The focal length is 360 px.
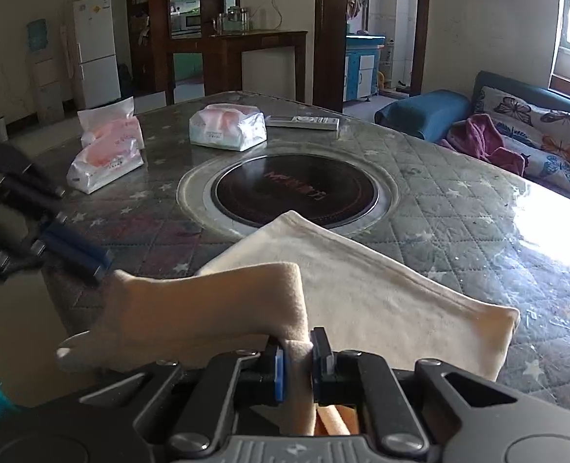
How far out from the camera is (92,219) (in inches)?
18.04

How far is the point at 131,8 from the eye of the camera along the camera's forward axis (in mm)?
3869

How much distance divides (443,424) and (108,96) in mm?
4708

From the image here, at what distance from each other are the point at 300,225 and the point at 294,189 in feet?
0.365

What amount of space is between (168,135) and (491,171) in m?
0.646

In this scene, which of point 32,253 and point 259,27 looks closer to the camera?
point 32,253

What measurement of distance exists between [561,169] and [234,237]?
1.608m

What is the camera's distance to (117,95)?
3945 mm

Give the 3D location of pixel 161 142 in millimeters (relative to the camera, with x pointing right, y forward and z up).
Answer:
(-250, 695, 182)

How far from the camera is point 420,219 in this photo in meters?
0.444

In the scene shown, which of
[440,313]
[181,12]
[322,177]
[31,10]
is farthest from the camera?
[181,12]

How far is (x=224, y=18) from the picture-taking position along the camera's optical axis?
2.455 meters

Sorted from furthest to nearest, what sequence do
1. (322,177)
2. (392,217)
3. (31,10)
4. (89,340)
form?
1. (31,10)
2. (322,177)
3. (392,217)
4. (89,340)

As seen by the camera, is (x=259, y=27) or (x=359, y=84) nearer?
(x=259, y=27)

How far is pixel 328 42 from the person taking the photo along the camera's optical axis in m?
2.441

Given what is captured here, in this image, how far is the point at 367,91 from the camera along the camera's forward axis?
349.5cm

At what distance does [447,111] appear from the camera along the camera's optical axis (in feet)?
4.855

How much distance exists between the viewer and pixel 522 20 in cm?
140.6

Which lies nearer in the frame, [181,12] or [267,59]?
[267,59]

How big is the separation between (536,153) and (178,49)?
2.374m

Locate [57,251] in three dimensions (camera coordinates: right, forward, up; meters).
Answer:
(-0.149, 0.205, -0.012)

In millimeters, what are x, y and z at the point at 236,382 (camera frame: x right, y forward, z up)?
(-12, 82, -36)

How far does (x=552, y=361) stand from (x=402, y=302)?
0.526ft
